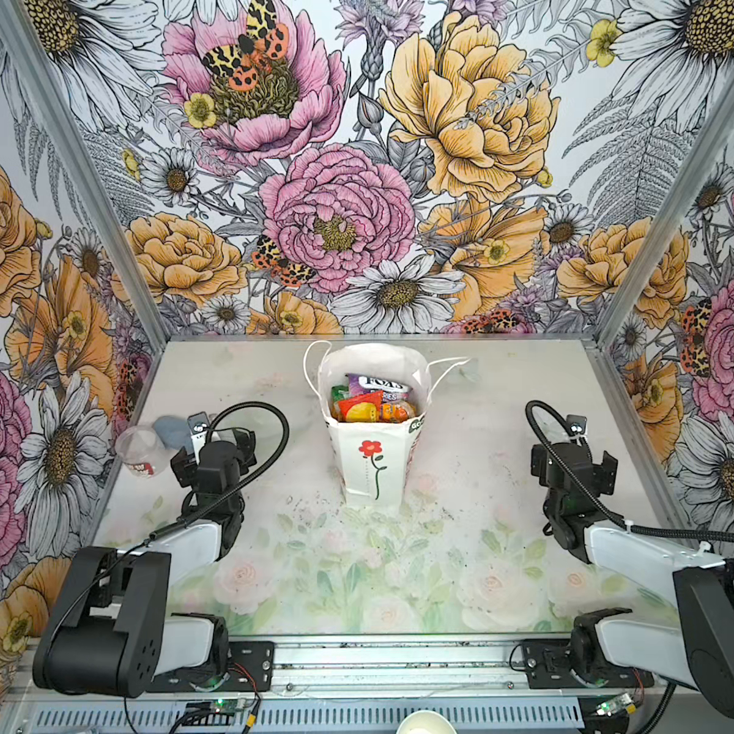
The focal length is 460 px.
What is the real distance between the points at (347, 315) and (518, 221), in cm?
47.0
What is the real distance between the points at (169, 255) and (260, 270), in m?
0.205
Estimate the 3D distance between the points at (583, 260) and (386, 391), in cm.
60.8
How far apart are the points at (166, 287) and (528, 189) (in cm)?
86.0
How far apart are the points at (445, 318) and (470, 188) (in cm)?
36.2
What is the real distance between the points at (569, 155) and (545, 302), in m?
0.383
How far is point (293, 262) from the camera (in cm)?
108.5
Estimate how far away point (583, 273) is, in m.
1.131
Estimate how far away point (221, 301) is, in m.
1.177
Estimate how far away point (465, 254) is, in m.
1.081
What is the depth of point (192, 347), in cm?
121.1
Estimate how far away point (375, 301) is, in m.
1.181
